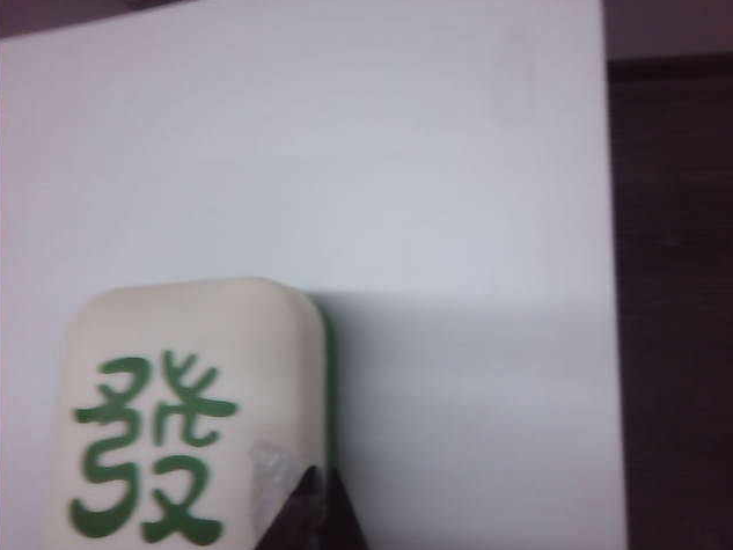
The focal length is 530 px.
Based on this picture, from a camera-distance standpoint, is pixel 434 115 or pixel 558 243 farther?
pixel 434 115

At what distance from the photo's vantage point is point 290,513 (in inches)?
3.29

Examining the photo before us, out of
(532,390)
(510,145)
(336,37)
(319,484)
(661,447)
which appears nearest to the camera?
(319,484)

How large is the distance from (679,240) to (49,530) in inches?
36.88

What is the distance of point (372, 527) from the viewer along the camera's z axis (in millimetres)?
197

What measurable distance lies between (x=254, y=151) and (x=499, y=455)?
166 mm

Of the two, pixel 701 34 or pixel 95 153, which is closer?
pixel 95 153

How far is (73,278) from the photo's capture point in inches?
9.84

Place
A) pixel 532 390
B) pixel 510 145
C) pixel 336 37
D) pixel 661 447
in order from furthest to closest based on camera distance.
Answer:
pixel 661 447, pixel 336 37, pixel 510 145, pixel 532 390

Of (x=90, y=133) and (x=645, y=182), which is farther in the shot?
(x=645, y=182)

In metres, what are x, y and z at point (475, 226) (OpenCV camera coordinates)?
(0.044, -0.020, 0.212)

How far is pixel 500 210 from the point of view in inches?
8.29

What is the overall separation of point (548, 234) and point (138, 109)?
0.20 m

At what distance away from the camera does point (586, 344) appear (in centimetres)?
19.3

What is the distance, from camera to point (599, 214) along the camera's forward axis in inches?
7.92

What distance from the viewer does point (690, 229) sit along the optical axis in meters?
0.86

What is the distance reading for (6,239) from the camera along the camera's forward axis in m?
0.26

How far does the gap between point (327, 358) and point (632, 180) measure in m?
0.88

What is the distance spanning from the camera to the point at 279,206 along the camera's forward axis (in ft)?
0.77

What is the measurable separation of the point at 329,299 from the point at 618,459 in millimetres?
122

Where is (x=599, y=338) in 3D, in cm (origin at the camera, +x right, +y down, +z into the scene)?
(8.5, 2.3, 19.2)

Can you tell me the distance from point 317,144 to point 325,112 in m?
0.01

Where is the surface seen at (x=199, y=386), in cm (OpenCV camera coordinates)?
(-4.9, 3.2, 15.5)
